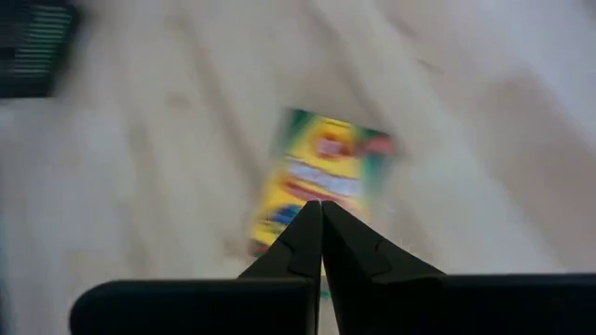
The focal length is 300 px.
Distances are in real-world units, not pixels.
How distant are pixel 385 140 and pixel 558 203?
0.089 meters

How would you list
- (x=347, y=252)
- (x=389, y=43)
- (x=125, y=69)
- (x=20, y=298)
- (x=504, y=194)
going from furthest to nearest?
(x=20, y=298) → (x=125, y=69) → (x=389, y=43) → (x=504, y=194) → (x=347, y=252)

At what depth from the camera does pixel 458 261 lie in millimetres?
164

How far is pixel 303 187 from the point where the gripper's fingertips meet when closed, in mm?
101

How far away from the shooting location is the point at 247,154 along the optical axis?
0.767 ft

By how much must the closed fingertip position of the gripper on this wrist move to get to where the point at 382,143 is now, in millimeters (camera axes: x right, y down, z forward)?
(42, -32, 76)

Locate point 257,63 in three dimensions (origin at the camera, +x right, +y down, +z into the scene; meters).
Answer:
(-0.030, -0.078, 0.232)

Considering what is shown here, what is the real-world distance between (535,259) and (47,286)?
1.618 ft

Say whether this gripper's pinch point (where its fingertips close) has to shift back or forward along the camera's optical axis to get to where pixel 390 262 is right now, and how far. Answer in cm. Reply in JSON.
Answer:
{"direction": "back", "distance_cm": 4.6}

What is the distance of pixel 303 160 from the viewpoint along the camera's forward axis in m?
0.210

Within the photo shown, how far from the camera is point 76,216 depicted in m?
0.347

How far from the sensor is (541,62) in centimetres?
15.0

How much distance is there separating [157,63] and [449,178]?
268 millimetres

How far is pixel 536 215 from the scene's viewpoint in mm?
148

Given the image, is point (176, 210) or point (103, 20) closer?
point (176, 210)

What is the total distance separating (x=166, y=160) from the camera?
277mm

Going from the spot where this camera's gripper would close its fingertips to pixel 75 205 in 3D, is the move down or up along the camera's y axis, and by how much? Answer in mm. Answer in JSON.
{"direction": "down", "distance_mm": 26}

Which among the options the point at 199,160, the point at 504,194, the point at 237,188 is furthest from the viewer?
the point at 199,160

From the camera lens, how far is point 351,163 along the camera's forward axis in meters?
0.194

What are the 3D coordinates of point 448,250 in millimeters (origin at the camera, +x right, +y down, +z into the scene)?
(84, 46, 166)

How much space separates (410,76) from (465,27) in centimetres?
3.7

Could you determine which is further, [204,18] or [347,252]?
[204,18]

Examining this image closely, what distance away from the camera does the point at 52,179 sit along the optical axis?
377mm

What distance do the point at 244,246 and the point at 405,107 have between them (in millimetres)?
150

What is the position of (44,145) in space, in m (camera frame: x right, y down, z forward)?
(-0.327, -0.027, 0.391)

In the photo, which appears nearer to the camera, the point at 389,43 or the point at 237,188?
the point at 389,43

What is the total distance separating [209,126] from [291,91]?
80 millimetres
